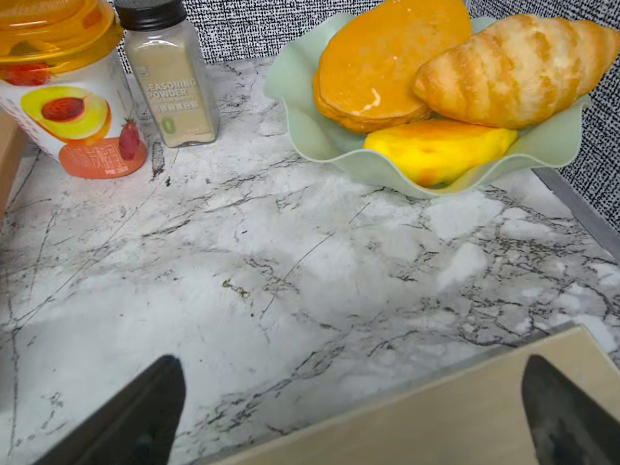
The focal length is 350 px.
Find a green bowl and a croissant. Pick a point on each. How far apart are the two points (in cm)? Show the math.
Green bowl: at (547, 147), depth ≈ 21.9 cm
Croissant: at (515, 66), depth ≈ 22.4 cm
Difference across the image ≈ 5.2 cm
Depth difference = 22.4 − 21.9 = 0.5 cm
Total distance = √(difference across the image² + depth difference²) = √(5.2² + 0.5²) = 5.2 cm
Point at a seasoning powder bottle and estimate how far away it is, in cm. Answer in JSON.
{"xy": [169, 71], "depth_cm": 25.6}
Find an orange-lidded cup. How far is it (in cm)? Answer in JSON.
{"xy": [44, 78], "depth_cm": 20.7}
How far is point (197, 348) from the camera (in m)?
0.185
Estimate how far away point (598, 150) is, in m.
0.310
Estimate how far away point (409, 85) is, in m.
0.266
